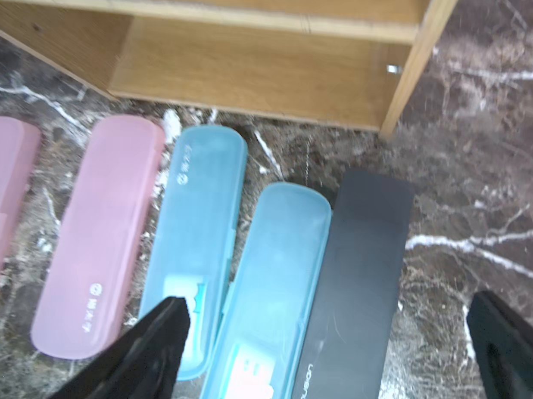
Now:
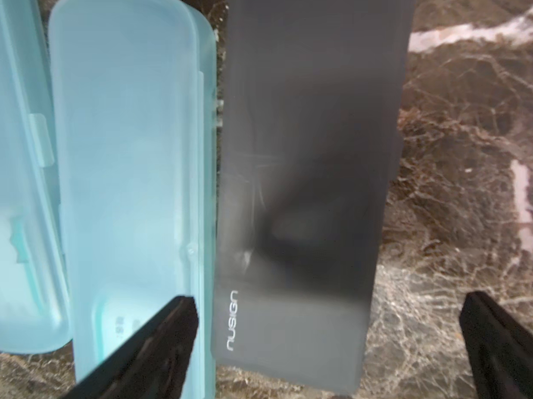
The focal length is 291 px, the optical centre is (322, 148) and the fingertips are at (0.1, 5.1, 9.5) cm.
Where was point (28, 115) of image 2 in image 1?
[230, 229]
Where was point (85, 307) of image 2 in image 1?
[226, 350]
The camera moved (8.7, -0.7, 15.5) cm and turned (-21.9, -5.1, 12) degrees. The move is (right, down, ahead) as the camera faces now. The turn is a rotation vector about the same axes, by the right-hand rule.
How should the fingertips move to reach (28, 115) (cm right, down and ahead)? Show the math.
Same point in image 1: (230, 229)
Lens distortion: small
Corrected for the turn = (230, 229) rotated by (21.9, 5.1, -12) degrees = (267, 129)
Shift in x = 267 − 28 = 239 px
Pixels from centre = 267 − 322 = -55 px
Depth = (focal length × move right − pixels from centre × move ahead) ÷ shift = (291 × 8.7 − (-55) × 15.5) ÷ 239 = (2531.7 − (-852.5)) ÷ 239 = 3384.2 ÷ 239 = 14.2 cm
Right of the camera ≈ -14.5 cm
Down from the camera ≈ -1.5 cm
Offset = (right, down, depth) − fingertips = (-14.5, -1.5, 14.2) − (0.1, 5.1, 9.5) = (-14.6, -6.6, 4.7) cm
If I closed now, would that point be between the fingertips? no
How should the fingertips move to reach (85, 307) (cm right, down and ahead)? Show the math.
Same point in image 1: (226, 350)
Lens distortion: small
Corrected for the turn = (226, 350) rotated by (21.9, 5.1, -12) degrees = (293, 223)
Shift in x = 293 − 85 = 208 px
Pixels from centre = 293 − 322 = -29 px
Depth = (focal length × move right − pixels from centre × move ahead) ÷ shift = (291 × 8.7 − (-29) × 15.5) ÷ 208 = (2531.7 − (-449.5)) ÷ 208 = 2981.2 ÷ 208 = 14.3 cm
Right of the camera ≈ -11.7 cm
Down from the camera ≈ 7.4 cm
Offset = (right, down, depth) − fingertips = (-11.7, 7.4, 14.3) − (0.1, 5.1, 9.5) = (-11.8, 2.3, 4.8) cm
If I closed now, would that point be between the fingertips? no
